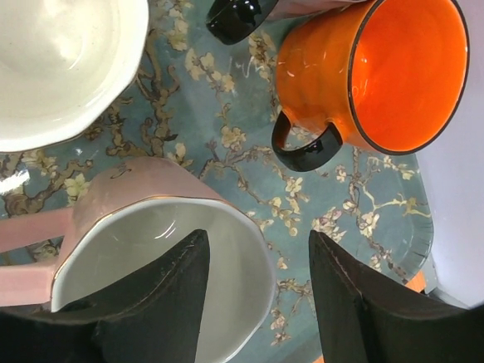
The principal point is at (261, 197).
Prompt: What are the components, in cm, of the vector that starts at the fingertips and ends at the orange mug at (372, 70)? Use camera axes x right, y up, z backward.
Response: (8.5, 10.9, -10.5)

